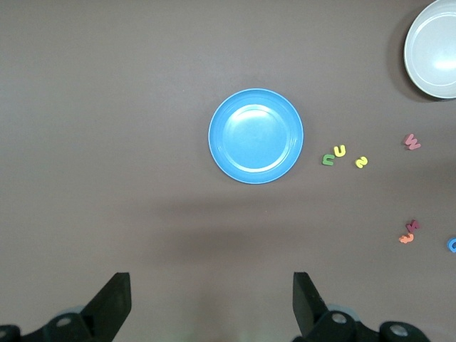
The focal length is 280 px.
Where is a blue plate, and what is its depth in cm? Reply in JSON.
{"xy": [255, 128], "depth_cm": 58.8}
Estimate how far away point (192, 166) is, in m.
0.604
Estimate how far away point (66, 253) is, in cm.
63.3
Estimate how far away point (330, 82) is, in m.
0.579
